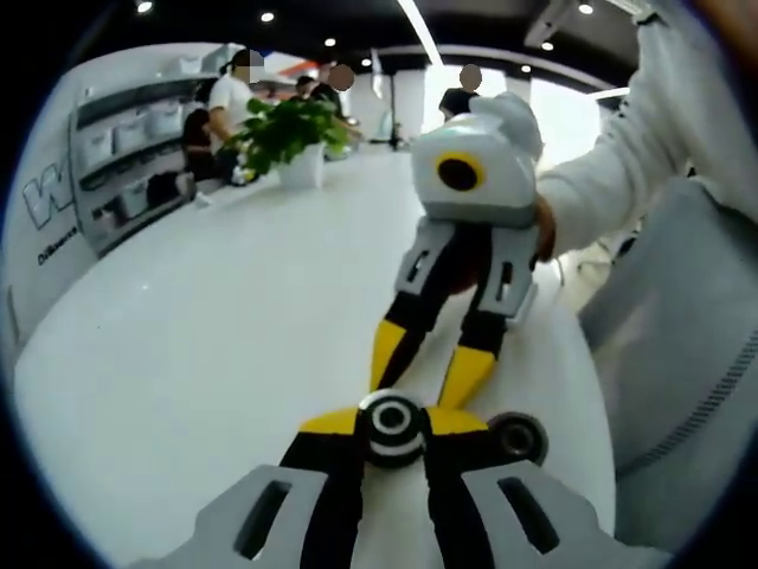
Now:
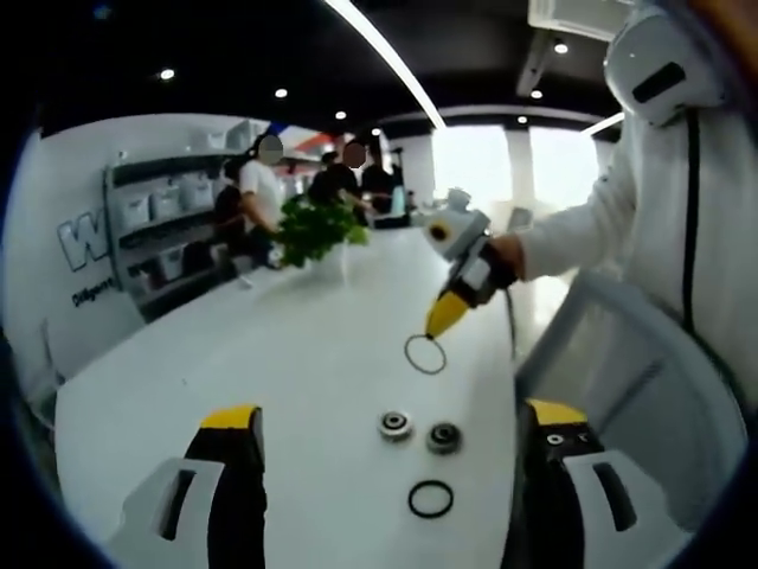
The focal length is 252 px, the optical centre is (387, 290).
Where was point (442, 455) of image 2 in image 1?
hidden
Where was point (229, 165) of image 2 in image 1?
[201, 90]
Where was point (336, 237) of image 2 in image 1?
[311, 137]
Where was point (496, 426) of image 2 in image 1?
[579, 411]
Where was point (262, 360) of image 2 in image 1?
[188, 288]
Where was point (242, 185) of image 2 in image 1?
[211, 101]
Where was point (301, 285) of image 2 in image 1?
[266, 199]
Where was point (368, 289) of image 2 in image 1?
[348, 197]
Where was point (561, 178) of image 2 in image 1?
[559, 133]
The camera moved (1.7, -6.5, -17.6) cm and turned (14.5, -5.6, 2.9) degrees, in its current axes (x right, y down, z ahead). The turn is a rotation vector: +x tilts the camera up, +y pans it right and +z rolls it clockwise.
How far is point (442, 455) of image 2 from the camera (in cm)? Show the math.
Same point in image 1: hidden, so can't triangulate
Estimated depth: about 23.9 cm
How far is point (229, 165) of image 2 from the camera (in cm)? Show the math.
Same point in image 1: (201, 90)
Lens distortion: too large to triangulate
Estimated depth: about 188.0 cm
